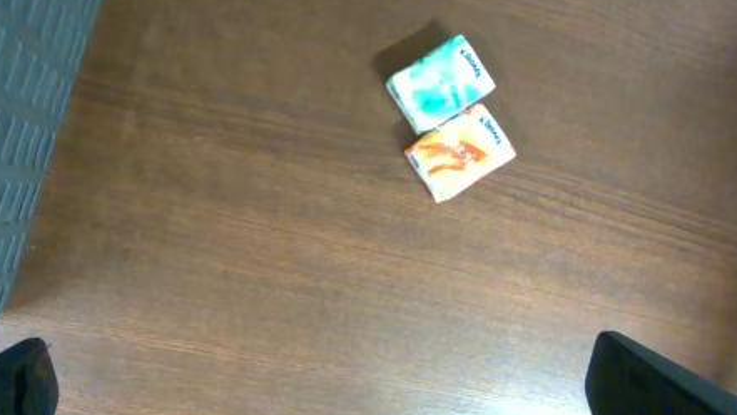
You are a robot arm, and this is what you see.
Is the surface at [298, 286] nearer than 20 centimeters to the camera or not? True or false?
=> false
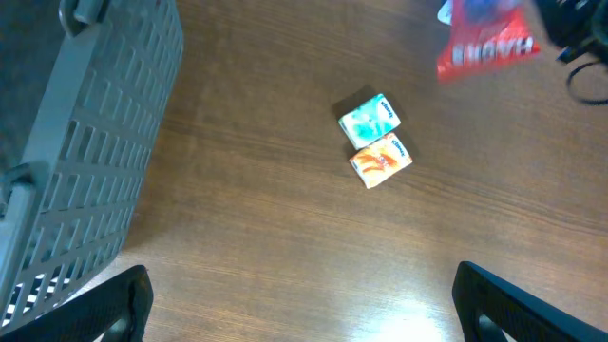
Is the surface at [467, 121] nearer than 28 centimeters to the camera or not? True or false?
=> false
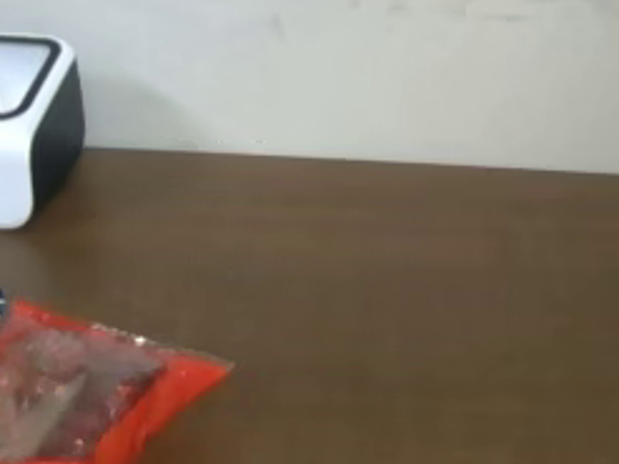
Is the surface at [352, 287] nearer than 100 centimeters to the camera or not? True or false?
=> true
